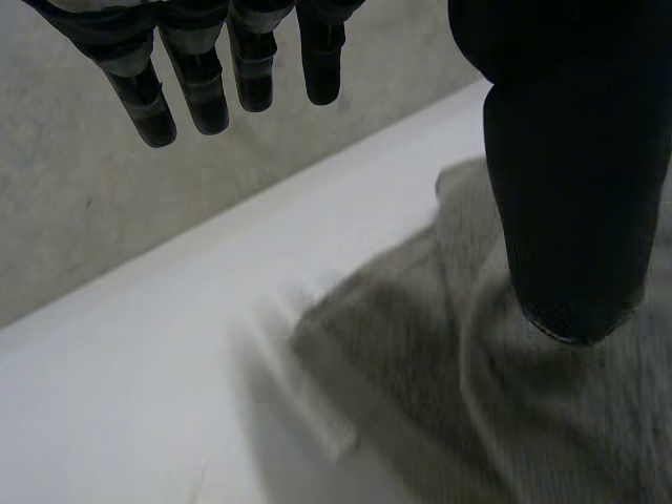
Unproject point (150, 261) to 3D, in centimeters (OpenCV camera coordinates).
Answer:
(-25.5, 0.9, 56.2)

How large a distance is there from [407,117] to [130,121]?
454mm

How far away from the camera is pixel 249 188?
2.182 ft

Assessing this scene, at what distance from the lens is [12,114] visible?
521mm

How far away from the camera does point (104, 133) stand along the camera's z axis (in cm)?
56.7

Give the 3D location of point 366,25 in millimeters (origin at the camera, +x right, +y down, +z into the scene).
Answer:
(50, -380, 677)

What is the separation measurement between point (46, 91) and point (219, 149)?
228mm

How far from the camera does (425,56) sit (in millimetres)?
733

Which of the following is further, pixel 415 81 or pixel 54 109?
pixel 415 81

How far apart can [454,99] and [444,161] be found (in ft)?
1.078

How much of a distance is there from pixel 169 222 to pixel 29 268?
0.641ft

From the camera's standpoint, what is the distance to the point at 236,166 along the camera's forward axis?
65.0cm

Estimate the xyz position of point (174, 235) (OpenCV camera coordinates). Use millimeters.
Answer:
(-251, -31, 636)

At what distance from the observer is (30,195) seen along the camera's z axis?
0.551 metres

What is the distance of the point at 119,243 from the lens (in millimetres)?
608

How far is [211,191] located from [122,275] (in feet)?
0.595

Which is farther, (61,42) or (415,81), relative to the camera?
(415,81)

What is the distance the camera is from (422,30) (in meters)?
0.719

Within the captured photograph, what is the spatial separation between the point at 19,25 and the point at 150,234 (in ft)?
0.977

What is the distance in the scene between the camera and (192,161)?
0.622m
